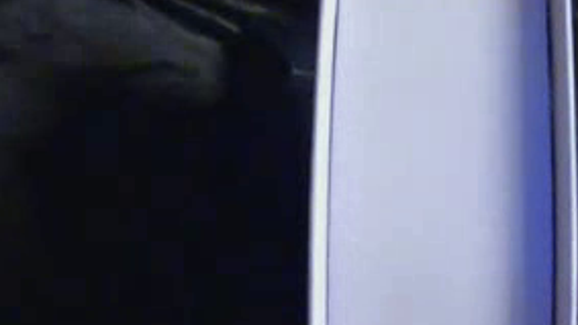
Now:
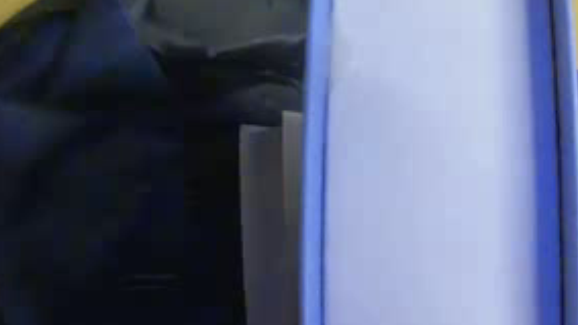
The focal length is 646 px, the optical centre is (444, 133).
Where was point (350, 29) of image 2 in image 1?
moved
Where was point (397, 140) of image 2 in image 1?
moved
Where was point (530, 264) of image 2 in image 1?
moved
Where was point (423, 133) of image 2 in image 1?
moved
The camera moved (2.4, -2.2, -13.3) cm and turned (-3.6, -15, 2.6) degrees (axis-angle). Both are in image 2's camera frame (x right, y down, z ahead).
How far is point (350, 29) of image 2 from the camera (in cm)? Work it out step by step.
In image 1: it moved, so can't triangulate
Depth ≈ 10.4 cm
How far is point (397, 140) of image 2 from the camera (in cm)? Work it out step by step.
In image 1: it moved, so can't triangulate
Depth ≈ 10.0 cm
